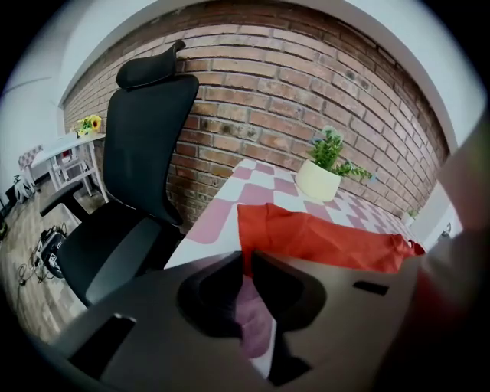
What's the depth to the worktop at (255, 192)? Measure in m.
0.233 meters
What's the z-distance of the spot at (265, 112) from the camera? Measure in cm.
34.8 centimeters
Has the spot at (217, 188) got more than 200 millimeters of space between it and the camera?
yes
